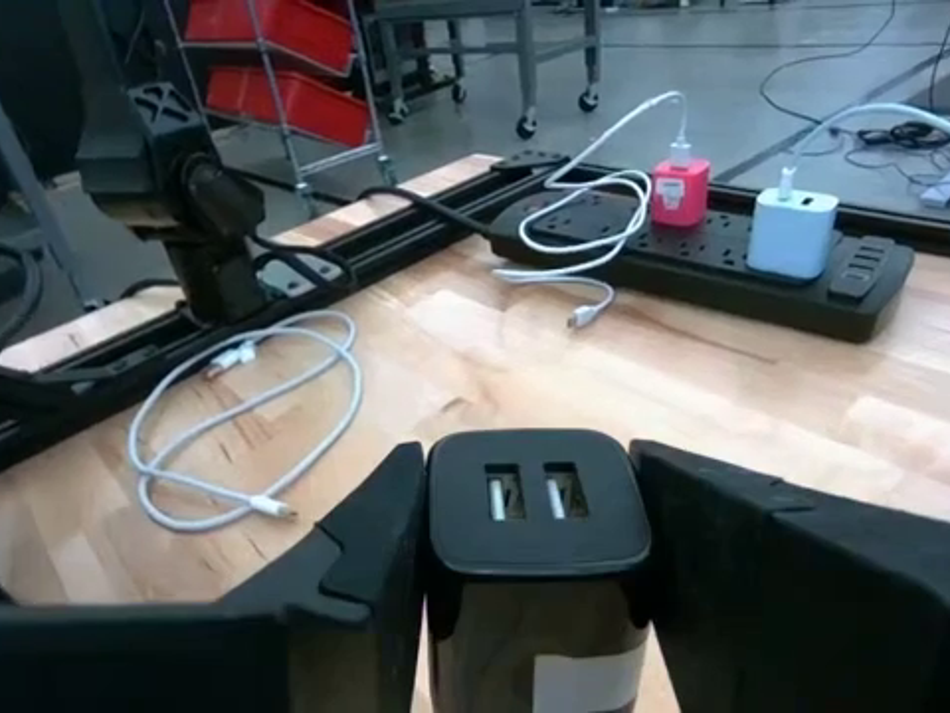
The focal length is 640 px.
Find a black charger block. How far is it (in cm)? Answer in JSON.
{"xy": [539, 535], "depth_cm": 8.8}
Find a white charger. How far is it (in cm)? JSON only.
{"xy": [794, 214], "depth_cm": 37.4}
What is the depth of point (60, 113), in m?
3.370
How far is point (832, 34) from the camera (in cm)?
428.7
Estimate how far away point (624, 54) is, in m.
4.691
